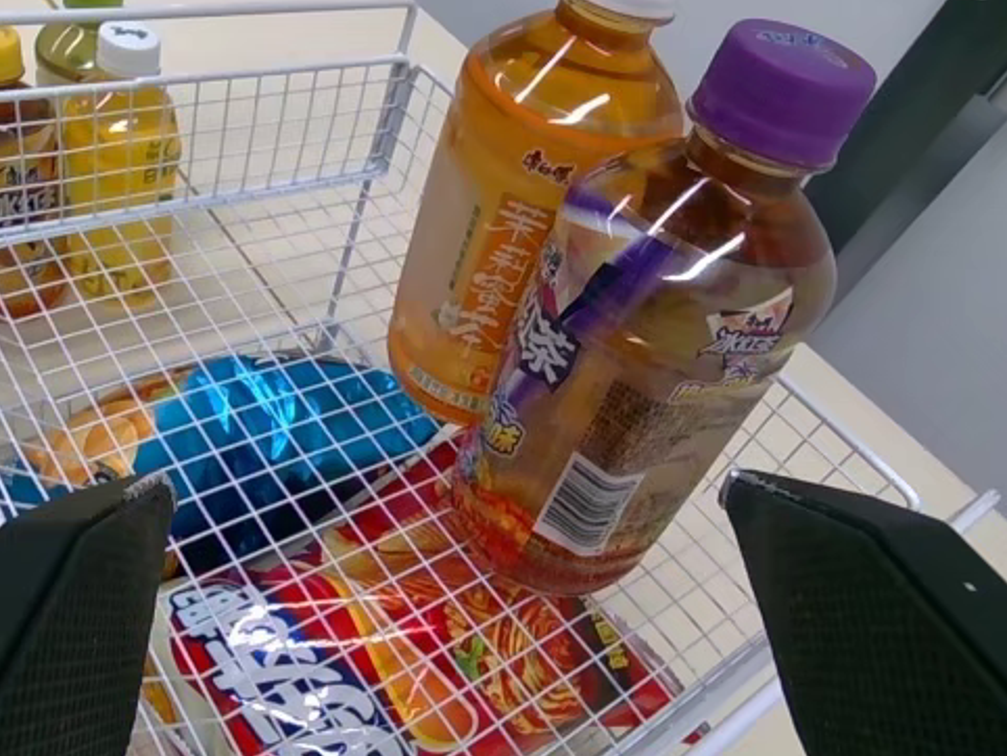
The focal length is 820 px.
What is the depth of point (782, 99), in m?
0.158
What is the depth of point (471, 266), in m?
0.253
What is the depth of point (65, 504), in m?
0.082
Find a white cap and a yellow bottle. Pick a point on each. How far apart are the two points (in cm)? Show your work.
White cap: pixel (126, 42), depth ~ 39.6 cm
Yellow bottle: pixel (122, 134), depth ~ 41.2 cm
Difference across the image ~ 4.0 cm
Depth difference = 41.2 - 39.6 = 1.6 cm
Distance = sqrt(difference across the image**2 + depth difference**2) = sqrt(4.0**2 + 1.6**2) = 4.3 cm
